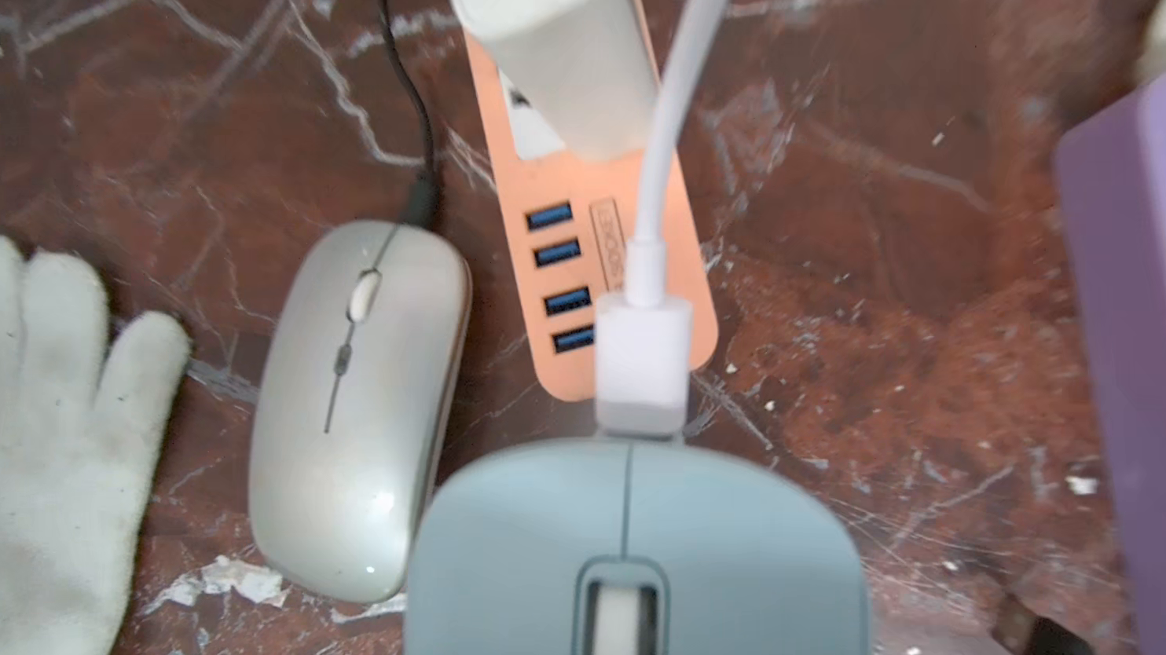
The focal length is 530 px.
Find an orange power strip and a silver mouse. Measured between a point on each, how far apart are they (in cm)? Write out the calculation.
Orange power strip: pixel (568, 203), depth ≈ 14.1 cm
Silver mouse: pixel (364, 360), depth ≈ 15.2 cm
Difference across the image ≈ 7.2 cm
Depth difference = 15.2 - 14.1 = 1.1 cm
Distance = √(difference across the image² + depth difference²) = √(7.2² + 1.1²) = 7.3 cm
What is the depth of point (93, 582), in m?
0.183
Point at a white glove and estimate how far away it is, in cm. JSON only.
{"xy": [23, 438], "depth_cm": 18.7}
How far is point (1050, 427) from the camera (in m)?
0.150
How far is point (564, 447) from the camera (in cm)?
6.1
